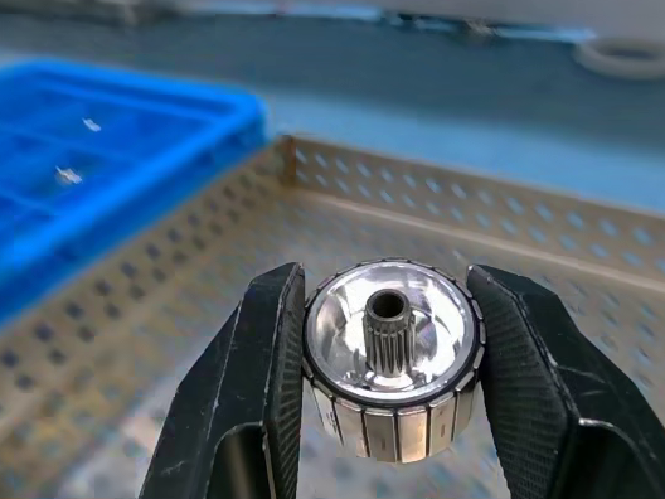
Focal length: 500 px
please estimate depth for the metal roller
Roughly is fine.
8cm
